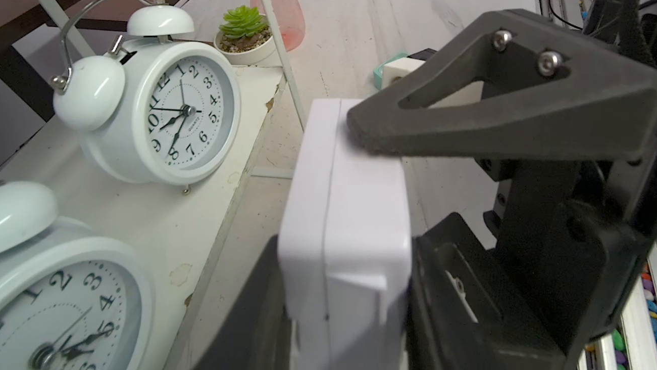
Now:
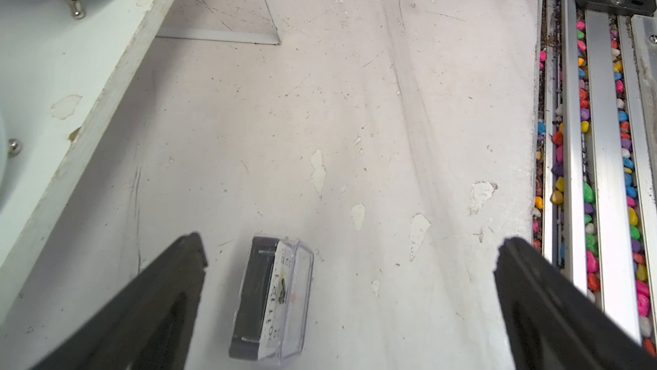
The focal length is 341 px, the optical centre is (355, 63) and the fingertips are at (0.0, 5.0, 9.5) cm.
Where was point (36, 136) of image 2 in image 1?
[159, 300]
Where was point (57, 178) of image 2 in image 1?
[176, 339]
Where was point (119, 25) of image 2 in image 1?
[216, 200]
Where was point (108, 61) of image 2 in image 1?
[210, 233]
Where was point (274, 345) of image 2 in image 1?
out of view
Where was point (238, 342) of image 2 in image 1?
out of view
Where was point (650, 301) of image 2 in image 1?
out of view
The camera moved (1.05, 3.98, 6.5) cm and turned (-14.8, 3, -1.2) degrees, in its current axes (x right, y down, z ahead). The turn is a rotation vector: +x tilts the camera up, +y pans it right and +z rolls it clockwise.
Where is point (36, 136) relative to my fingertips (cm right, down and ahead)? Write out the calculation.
Same point in image 1: (159, 300)
Lens distortion: small
Without the rotation = (159, 300) rotated by (14.8, -3, 1.2) degrees = (158, 188)
Parallax in x = 158 - 36 = 122 px
Pixels from centre = 158 - 355 = -197 px
Depth = (focal length · move right - pixels from centre · move ahead) / parallax = (341 · 1.05 - (-197) · 6.5) / 122 = (358.05 - (-1280.5)) / 122 = 1638.55 / 122 = 13.4 cm
Right of the camera ≈ -12.6 cm
Down from the camera ≈ 2.7 cm
Offset = (right, down, depth) - fingertips = (-12.6, 2.7, 13.4) - (0.0, 5.0, 9.5) = (-12.6, -2.3, 3.9) cm
Between the fingers? no
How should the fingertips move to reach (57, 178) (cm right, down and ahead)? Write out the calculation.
Same point in image 1: (176, 339)
Lens distortion: small
Without the rotation = (176, 339) rotated by (14.8, -3, 1.2) degrees = (177, 218)
Parallax in x = 177 - 57 = 120 px
Pixels from centre = 177 - 355 = -178 px
Depth = (focal length · move right - pixels from centre · move ahead) / parallax = (341 · 1.05 - (-178) · 6.5) / 120 = (358.05 - (-1157)) / 120 = 1515.05 / 120 = 12.6 cm
Right of the camera ≈ -11.0 cm
Down from the camera ≈ 4.0 cm
Offset = (right, down, depth) - fingertips = (-11.0, 4.0, 12.6) - (0.0, 5.0, 9.5) = (-11.0, -1.0, 3.1) cm
Between the fingers? no
